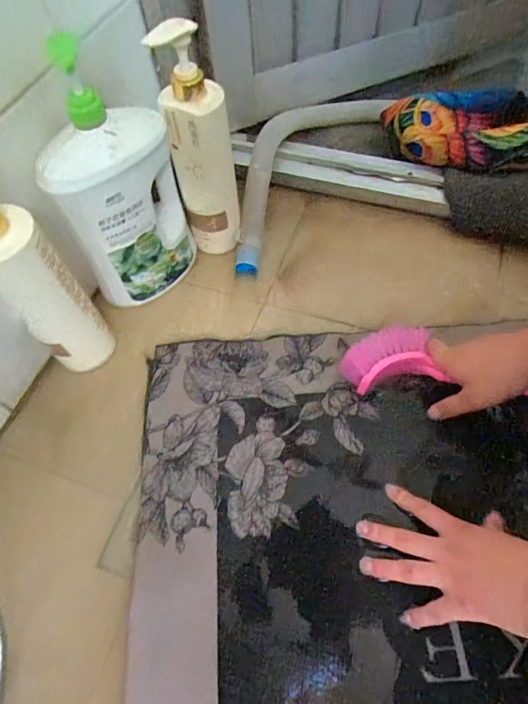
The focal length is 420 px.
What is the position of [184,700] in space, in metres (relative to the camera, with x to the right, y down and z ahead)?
(-0.073, 0.319, 0.382)

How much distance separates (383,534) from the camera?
1.367 feet

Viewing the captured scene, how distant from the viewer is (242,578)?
412 millimetres

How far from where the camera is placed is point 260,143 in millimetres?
695

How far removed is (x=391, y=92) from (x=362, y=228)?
32.4 cm

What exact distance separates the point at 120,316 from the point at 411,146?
1.676 feet

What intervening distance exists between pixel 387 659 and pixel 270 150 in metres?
0.70

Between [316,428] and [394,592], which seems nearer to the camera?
[394,592]

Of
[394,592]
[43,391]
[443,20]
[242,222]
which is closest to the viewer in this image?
[394,592]

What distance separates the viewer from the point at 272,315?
57.0cm

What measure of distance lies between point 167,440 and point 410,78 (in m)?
0.77

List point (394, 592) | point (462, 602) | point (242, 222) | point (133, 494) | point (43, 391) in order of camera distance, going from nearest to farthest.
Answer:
point (462, 602), point (394, 592), point (133, 494), point (43, 391), point (242, 222)

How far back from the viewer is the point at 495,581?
347 mm

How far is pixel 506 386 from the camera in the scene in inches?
15.86

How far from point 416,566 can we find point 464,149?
55.1cm

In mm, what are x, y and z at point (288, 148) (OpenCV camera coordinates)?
(41, -336, 688)

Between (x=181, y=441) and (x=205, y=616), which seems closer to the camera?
(x=205, y=616)

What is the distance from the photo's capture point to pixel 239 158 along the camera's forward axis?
2.281 ft

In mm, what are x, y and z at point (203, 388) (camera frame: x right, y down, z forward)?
(-74, 44, 509)

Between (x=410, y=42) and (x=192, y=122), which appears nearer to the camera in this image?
(x=192, y=122)

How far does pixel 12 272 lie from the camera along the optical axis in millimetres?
381

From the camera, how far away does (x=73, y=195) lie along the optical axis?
422 mm

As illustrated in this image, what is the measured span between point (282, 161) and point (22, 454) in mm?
562
